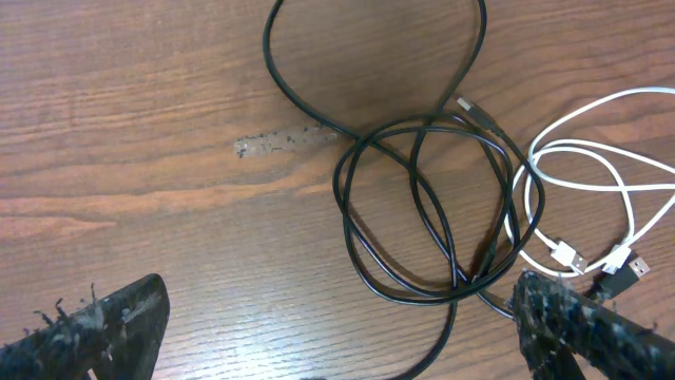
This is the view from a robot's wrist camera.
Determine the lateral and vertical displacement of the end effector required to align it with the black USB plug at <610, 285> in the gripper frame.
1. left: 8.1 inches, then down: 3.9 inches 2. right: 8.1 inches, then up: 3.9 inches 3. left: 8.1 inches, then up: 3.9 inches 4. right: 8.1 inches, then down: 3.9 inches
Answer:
4
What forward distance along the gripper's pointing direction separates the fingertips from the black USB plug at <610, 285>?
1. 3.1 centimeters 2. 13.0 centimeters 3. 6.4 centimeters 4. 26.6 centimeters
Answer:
2
